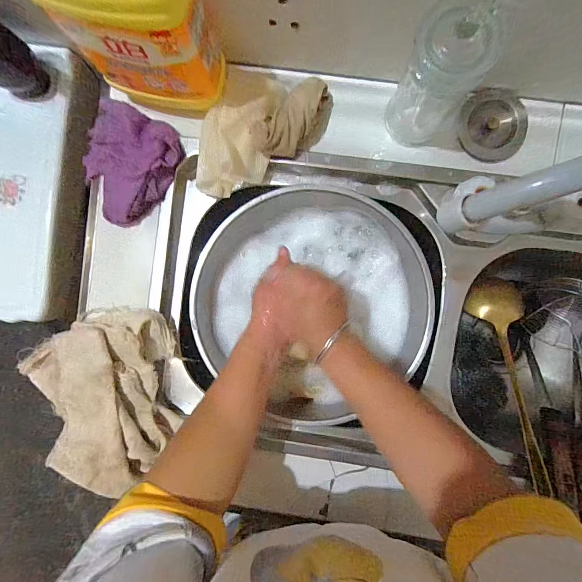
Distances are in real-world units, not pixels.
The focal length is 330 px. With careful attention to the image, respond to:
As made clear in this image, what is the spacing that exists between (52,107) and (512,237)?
2.105 feet

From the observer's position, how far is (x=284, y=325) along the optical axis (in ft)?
1.293

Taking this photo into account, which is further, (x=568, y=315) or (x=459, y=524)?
(x=568, y=315)

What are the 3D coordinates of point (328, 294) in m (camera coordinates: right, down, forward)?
(0.042, 0.006, 0.368)

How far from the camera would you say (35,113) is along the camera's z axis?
478 mm

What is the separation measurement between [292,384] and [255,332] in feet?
0.470

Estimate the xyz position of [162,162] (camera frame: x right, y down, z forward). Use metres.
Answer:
(-0.158, -0.157, 0.422)

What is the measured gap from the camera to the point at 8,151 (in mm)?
489

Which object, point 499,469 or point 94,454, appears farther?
point 94,454

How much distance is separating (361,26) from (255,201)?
0.886 feet

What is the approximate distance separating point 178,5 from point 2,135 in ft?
1.197

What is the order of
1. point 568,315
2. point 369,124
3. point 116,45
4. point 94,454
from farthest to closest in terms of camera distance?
1. point 568,315
2. point 369,124
3. point 94,454
4. point 116,45

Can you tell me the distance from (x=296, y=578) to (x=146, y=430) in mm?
262

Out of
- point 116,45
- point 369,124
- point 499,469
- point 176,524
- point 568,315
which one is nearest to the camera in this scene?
point 176,524

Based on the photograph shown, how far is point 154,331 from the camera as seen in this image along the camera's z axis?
43.9 centimetres

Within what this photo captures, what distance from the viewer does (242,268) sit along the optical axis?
52.4 cm

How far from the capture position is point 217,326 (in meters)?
0.510

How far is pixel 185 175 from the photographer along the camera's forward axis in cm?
45.8

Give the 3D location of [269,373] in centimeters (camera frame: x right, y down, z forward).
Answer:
(-2.5, 9.7, 38.5)

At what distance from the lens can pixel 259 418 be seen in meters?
0.369

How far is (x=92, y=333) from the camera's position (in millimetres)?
425

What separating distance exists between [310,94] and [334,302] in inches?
9.78

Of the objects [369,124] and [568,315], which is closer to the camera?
[369,124]
